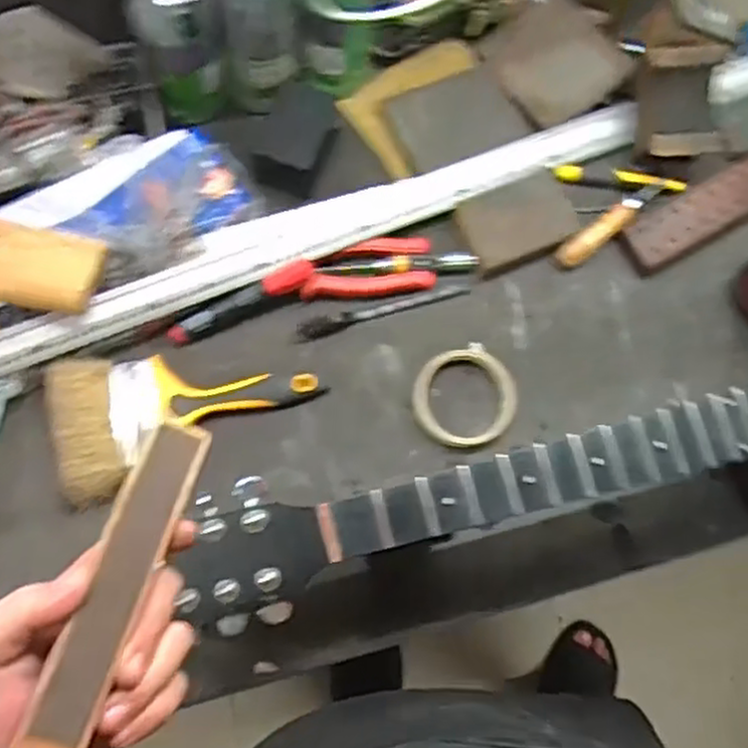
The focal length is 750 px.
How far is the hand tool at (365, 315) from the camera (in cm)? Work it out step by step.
Edge pixels: (296, 336), (466, 285)
True size across the line of sight ≈ 16.3 cm
Size in pixels = √((466 - 296)² + (336 - 285)²) = 177 px
Distance from the camera = focal length × true size / size in pixels = 750 × 16.3 / 177 = 69.1 cm
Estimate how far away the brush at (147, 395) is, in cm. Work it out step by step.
Edge pixels: (64, 497), (316, 375)
True size across the line of sight ≈ 24.1 cm
Size in pixels = √((316 - 64)² + (497 - 375)²) = 280 px
Distance from the camera = focal length × true size / size in pixels = 750 × 24.1 / 280 = 64.6 cm
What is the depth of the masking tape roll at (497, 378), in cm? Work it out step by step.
Edge pixels: (411, 397), (518, 397)
True size across the line of sight ≈ 9.7 cm
Size in pixels = 518 - 411 = 107 px
Distance from the camera = focal length × true size / size in pixels = 750 × 9.7 / 107 = 68.0 cm
